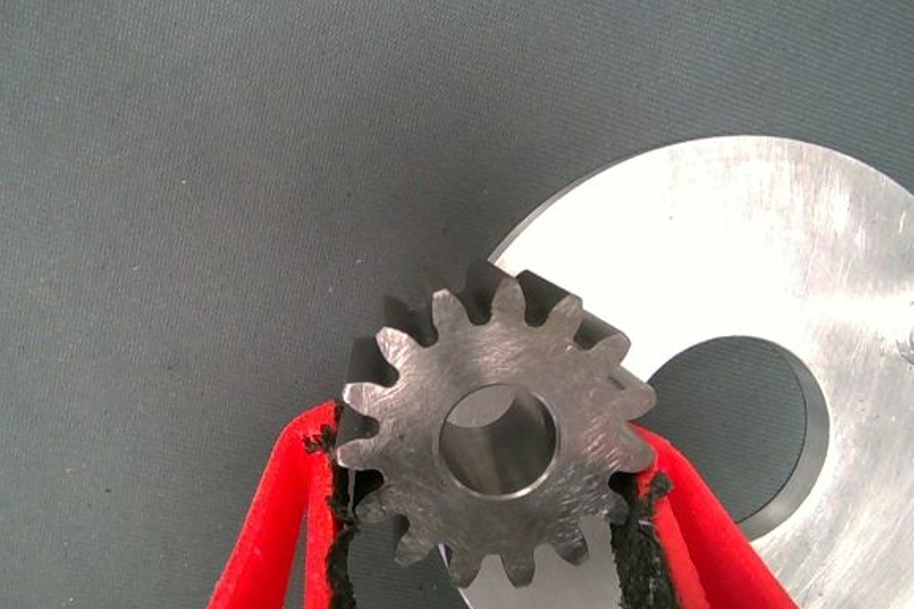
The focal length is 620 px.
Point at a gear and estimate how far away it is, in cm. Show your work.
Position in the image: (504, 486)
Opposite edges: (381, 475), (626, 371)
Size in the image = sqrt((626 - 381)**2 + (475 - 371)**2) = 266 px
True size ~ 3.4 cm
Depth = focal length * true size / size in the image = 620 * 3.4 / 266 = 7.9 cm
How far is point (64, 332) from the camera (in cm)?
12.6
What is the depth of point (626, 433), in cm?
7.9
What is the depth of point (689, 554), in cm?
7.2
